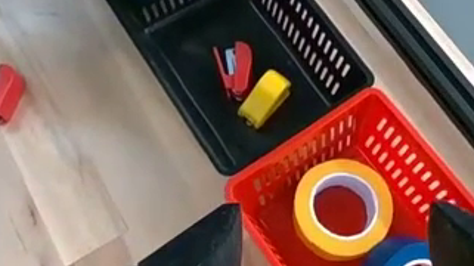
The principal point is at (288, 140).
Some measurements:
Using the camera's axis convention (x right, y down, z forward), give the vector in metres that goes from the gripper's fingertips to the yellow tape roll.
(0.021, 0.026, 0.210)

